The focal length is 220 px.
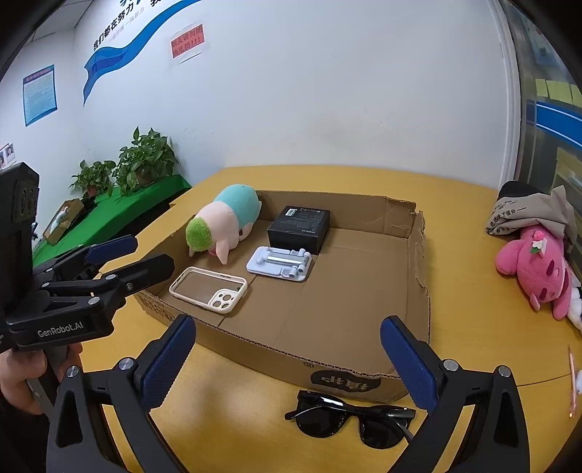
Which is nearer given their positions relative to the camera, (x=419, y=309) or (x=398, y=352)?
(x=398, y=352)

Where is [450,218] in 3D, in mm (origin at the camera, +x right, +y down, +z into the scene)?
(428, -87, 471)

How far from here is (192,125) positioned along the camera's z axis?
951 mm

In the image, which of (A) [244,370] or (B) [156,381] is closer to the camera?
(B) [156,381]

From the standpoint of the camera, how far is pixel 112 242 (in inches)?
6.53

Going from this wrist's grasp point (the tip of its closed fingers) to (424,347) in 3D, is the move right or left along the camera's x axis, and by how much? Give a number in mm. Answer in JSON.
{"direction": "right", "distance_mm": 56}

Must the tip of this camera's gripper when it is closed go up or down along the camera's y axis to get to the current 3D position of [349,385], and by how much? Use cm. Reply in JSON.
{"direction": "down", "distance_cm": 9.1}

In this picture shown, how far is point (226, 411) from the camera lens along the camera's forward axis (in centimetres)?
21.2

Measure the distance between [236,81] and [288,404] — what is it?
107.0cm

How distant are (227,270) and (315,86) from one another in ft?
2.416

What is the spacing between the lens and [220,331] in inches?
8.34

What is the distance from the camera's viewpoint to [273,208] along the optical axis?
516mm

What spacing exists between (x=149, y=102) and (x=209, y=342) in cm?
139.0

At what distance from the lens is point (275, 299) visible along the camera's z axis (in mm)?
341

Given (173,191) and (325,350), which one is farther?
(173,191)

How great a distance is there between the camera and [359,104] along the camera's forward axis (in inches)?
26.08

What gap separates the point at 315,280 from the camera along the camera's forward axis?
36.4 cm

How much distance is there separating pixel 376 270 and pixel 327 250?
3.96 inches

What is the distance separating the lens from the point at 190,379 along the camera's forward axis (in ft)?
0.816

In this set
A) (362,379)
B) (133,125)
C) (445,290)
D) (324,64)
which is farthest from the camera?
(133,125)

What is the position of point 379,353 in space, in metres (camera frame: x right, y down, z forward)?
(0.115, 0.129, 0.245)

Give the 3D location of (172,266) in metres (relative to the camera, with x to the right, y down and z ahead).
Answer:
(-0.080, 0.010, 0.141)

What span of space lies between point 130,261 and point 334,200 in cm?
54.0

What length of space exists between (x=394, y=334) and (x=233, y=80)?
3.448 ft

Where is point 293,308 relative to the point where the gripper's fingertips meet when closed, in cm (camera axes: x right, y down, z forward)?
(0.6, 4.8, 19.5)

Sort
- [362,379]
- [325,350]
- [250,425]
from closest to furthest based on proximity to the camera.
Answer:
1. [362,379]
2. [250,425]
3. [325,350]

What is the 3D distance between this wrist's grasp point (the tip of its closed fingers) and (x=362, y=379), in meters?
0.104
